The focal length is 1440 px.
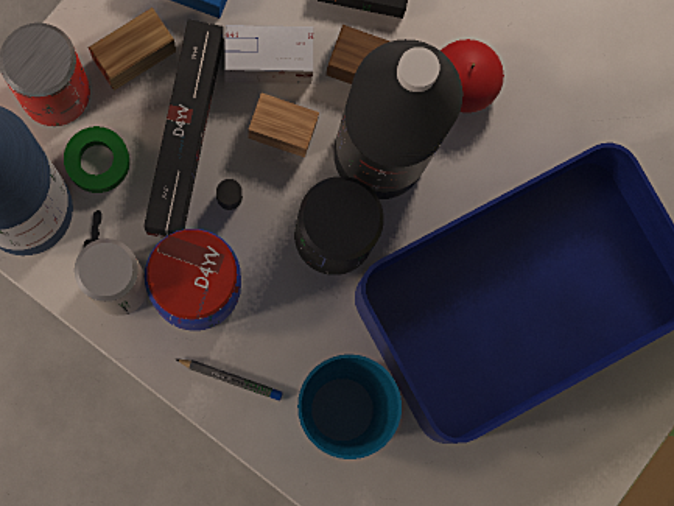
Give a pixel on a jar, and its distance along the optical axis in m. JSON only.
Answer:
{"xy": [193, 279], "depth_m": 1.236}

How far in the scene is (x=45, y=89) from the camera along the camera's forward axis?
1.223 m

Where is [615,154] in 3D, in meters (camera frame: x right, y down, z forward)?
(0.254, -0.090, 1.314)

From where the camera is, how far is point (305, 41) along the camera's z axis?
1.321 metres

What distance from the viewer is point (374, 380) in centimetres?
127.7

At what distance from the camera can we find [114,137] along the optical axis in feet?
4.348

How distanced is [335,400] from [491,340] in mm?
156

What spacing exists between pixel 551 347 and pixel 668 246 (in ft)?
0.464

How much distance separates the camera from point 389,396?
49.38 inches

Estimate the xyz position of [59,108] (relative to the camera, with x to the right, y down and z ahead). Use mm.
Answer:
(-248, -130, 1278)

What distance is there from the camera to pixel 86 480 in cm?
218.0

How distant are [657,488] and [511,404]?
380mm

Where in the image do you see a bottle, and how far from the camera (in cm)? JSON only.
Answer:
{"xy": [397, 115], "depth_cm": 109.5}

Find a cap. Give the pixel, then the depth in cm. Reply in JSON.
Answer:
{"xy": [229, 193], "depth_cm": 131.4}

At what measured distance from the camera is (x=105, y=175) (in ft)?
4.331

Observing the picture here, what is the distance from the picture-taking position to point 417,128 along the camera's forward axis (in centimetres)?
110.5
